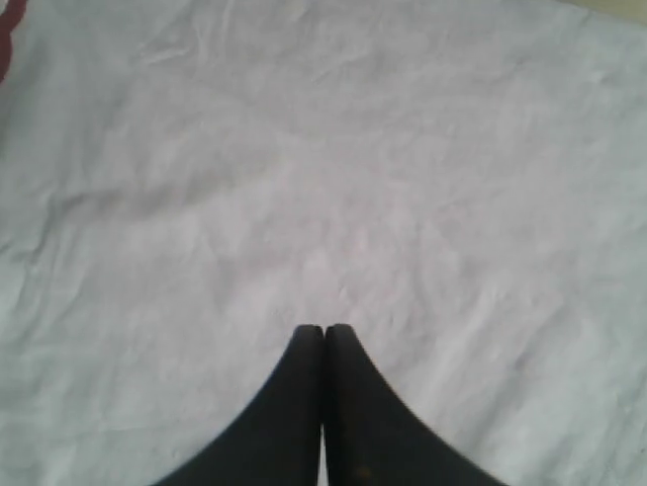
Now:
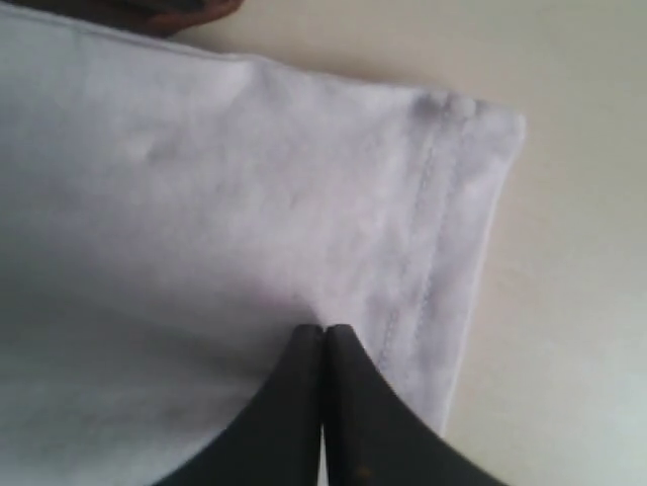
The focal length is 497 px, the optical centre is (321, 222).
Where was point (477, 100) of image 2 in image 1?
out of view
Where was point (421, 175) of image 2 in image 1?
out of view
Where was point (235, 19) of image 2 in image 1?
out of view
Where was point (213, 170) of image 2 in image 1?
[643, 51]
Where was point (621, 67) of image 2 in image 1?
out of view
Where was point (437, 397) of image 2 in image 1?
out of view
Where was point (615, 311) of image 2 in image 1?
out of view
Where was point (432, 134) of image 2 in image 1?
out of view
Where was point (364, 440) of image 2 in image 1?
on the gripper
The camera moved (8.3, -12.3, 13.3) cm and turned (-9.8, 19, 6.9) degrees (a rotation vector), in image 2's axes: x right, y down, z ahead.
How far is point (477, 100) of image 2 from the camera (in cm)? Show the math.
Same point in image 1: out of view, so can't triangulate
Depth by eye ≈ 12.9 cm
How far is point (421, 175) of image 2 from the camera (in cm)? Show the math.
Same point in image 1: out of view, so can't triangulate
Depth by eye ≈ 12.8 cm
